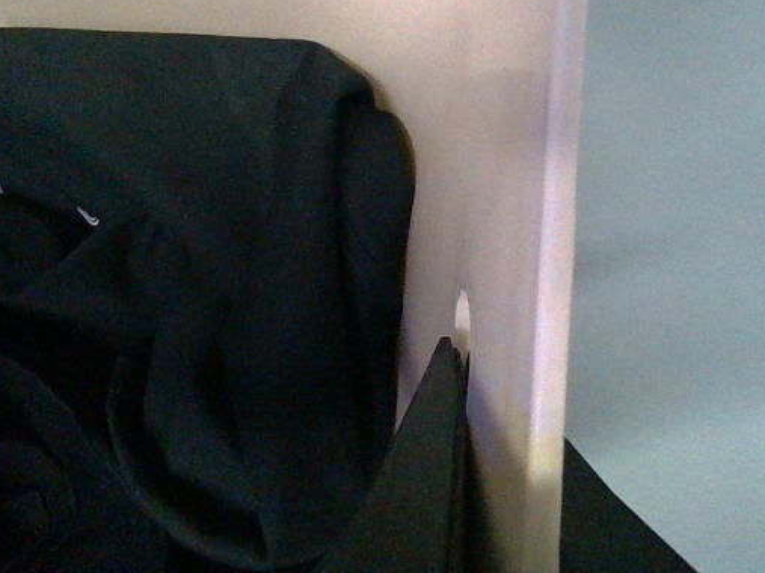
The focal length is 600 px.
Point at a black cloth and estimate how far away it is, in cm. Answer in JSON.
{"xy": [180, 245], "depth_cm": 20.6}
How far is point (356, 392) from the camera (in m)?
0.180
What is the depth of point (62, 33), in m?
0.209
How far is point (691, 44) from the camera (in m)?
0.355
